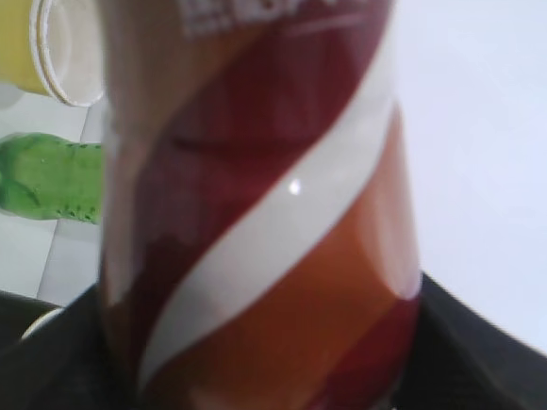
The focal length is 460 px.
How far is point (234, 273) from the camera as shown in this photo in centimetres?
6.7

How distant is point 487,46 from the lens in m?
0.440

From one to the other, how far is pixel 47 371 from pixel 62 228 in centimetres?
38.2

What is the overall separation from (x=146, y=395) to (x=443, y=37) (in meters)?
0.449

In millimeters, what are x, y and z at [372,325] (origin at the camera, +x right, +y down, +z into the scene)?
(16, 20, 77)

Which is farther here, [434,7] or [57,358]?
[434,7]

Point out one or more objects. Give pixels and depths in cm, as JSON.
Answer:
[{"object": "yellow paper cup", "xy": [31, 40], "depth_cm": 24.0}]

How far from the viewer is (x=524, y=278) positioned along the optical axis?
18.73 inches

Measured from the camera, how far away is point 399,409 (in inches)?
4.06

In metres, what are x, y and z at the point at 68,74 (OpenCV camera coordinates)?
(-0.132, -0.084, 0.297)

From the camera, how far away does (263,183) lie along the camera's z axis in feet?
0.217

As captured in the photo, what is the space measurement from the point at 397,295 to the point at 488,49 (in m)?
0.433

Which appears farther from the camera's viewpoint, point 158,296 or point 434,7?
point 434,7

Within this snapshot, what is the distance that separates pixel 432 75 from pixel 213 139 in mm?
435

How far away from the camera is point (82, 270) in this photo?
42.4cm

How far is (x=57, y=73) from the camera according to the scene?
0.288 metres

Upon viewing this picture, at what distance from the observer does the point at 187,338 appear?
70 millimetres

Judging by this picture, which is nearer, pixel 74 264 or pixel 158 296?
pixel 158 296
